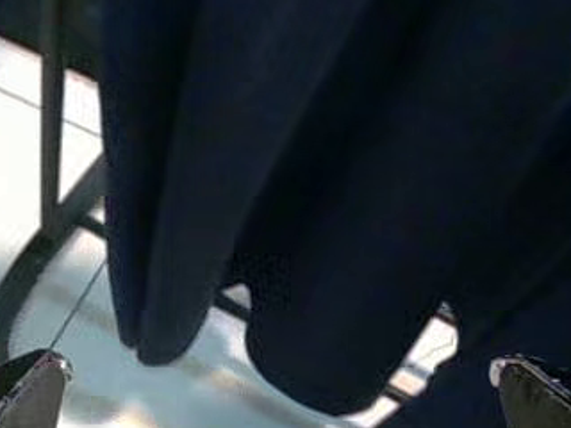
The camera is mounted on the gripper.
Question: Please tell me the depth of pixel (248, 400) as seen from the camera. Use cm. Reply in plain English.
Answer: Pixel (248, 400) has a depth from the camera of 82.2 cm.

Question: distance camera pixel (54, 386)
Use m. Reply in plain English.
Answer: Along the camera's viewing axis, pixel (54, 386) is 0.102 m out.

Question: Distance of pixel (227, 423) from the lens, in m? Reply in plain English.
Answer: From the lens, pixel (227, 423) is about 0.796 m away.

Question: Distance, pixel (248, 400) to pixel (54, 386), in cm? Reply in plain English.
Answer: The distance separating pixel (248, 400) and pixel (54, 386) is roughly 74.4 cm.

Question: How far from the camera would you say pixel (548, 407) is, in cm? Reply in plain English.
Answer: Pixel (548, 407) sits 9.9 cm from the camera.

